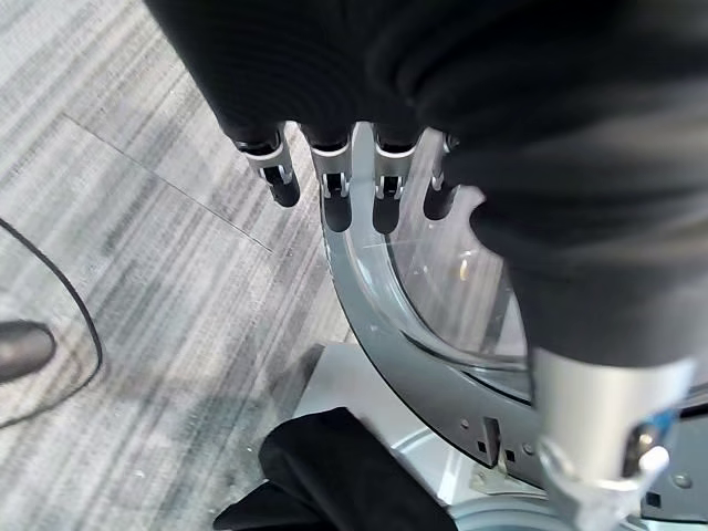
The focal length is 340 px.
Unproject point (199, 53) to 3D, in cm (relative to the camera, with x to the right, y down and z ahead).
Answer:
(-3.3, -4.7, 7.1)

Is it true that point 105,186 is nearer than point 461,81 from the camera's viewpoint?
No

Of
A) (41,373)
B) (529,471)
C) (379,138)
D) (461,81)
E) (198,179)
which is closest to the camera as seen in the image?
(461,81)

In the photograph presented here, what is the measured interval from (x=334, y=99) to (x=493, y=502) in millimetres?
345

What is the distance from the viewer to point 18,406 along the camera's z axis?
0.360 metres

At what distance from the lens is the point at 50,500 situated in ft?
1.224

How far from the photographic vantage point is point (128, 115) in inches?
16.74

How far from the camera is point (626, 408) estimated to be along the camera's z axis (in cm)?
8.1

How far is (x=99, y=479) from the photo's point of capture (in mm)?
401

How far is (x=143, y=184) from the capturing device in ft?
1.423

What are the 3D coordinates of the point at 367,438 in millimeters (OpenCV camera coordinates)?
(7, 177, 396)

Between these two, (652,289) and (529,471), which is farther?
(529,471)

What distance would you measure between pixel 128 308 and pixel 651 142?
1.632ft

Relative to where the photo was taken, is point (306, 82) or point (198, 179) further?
point (198, 179)

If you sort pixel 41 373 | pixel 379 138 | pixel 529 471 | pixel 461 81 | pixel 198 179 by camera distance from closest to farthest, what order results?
pixel 461 81, pixel 379 138, pixel 529 471, pixel 41 373, pixel 198 179

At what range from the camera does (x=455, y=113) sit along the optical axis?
6.3 centimetres

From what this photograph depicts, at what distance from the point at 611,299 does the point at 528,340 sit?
24 millimetres

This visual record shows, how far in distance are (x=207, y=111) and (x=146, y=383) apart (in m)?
0.373

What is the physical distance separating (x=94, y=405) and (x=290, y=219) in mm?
355

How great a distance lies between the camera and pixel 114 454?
0.410 metres

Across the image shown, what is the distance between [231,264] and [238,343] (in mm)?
116

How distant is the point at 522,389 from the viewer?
26.6cm

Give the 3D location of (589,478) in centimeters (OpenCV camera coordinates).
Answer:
(6.2, 5.3, 9.4)
